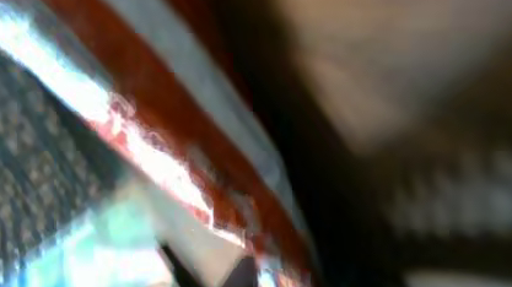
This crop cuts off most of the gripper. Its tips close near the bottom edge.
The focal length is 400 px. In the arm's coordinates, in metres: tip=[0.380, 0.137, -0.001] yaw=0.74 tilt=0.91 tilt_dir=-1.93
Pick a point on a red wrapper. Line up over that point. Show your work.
Red wrapper: pixel (146, 99)
Going straight down, the gripper lands at: (287, 280)
Error right in the image ≈ -0.029 m
Error up in the image ≈ 0.043 m
Image right, in the arm's axes = (cos(yaw), sin(yaw)) = (cos(0.74), sin(0.74)) = (0.738, 0.674)
Image up, in the arm's axes = (-sin(yaw), cos(yaw)) = (-0.674, 0.738)
Move = error right × image right + error up × image up = -0.029 × (0.738, 0.674) + 0.043 × (-0.674, 0.738) = (-0.050, 0.012) m
Target = tip + move = (0.380, 0.137) + (-0.050, 0.012) = (0.330, 0.149) m
Length of the move = √((-0.050)² + 0.012²) = 0.051 m
Lined up before moving (within 0.02 m)? 0.051 ≥ 0.02, so no
